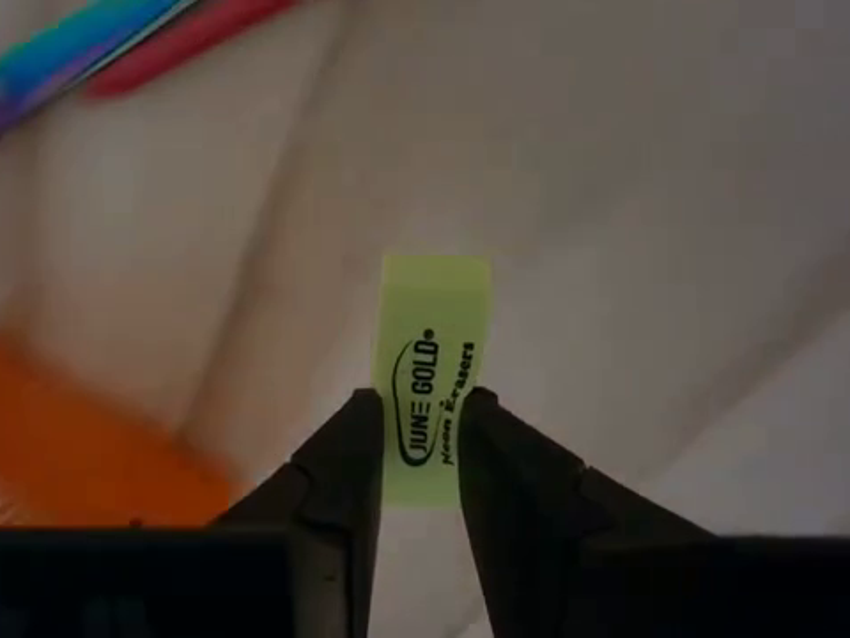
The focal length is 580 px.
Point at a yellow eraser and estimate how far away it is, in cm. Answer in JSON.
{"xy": [434, 307], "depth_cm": 10.0}
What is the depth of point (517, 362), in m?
0.165
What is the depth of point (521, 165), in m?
0.139
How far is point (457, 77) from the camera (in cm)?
13.3
